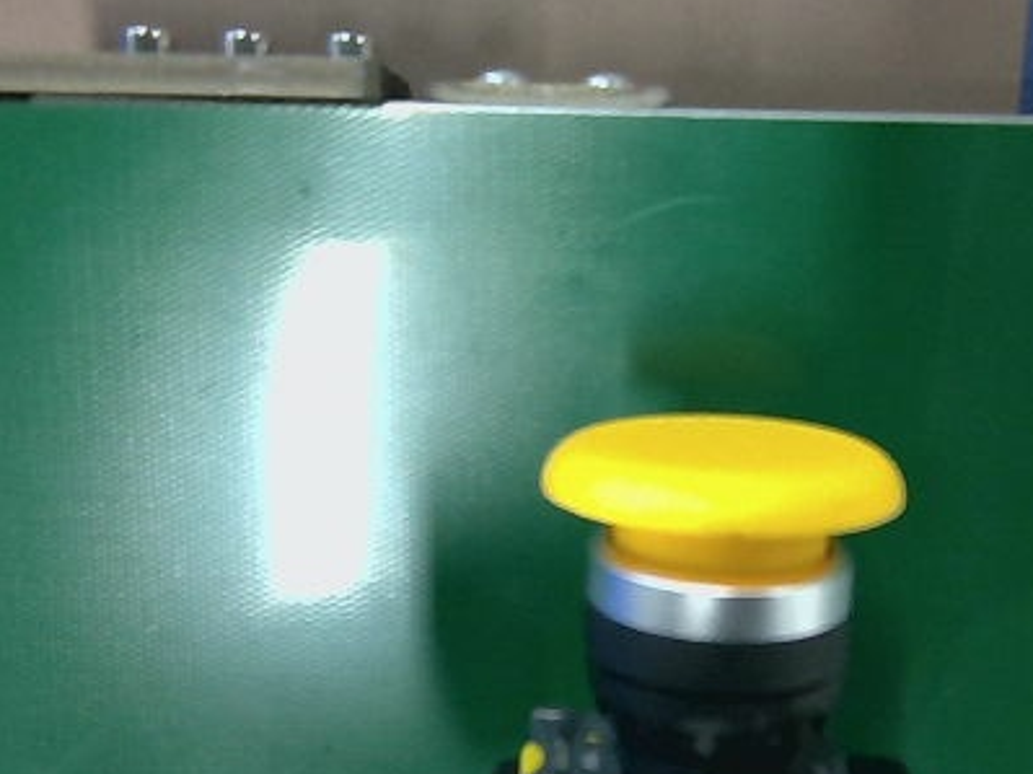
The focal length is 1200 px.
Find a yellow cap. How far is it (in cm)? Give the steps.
Position in the image: (728, 498)
Edges: (550, 498), (904, 498)
Size in the image = 904 − 550 = 354 px
Physical size ≈ 4.3 cm
Depth = focal length × physical size / size in the image = 1200 × 4.3 / 354 = 14.6 cm
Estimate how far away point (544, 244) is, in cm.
16.8
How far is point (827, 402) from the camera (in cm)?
17.1
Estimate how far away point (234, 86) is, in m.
0.164
